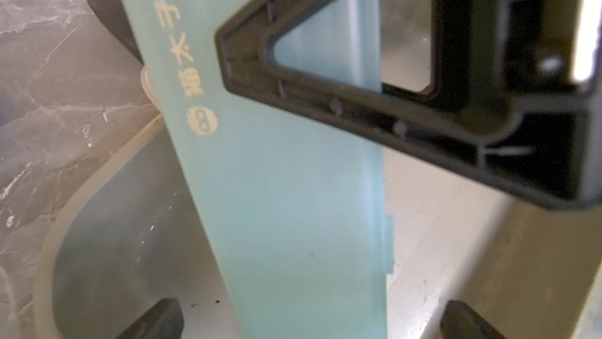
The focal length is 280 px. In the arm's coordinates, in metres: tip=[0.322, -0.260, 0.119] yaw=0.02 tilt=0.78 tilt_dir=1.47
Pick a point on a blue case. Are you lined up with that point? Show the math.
Blue case: pixel (285, 220)
Spot straight below the gripper: (300, 305)
Gap right in the picture ~ -0.007 m
Gap up in the picture ~ 0.030 m
Picture right, in the arm's axes = (cos(yaw), sin(yaw)) = (cos(0.02), sin(0.02)) = (1.000, 0.020)
Picture up, in the arm's axes = (-sin(yaw), cos(yaw)) = (-0.020, 1.000)
Move = gap right * picture right + gap up * picture up = -0.007 * (1.000, 0.020) + 0.030 * (-0.020, 1.000) = (-0.008, 0.030) m
Target = tip + move = (0.322, -0.260) + (-0.008, 0.030) = (0.314, -0.230) m
Distance to move = sqrt((-0.008)**2 + 0.030**2) = 0.031 m
Lined up (within 0.02 m)? 0.031 >= 0.02, so no
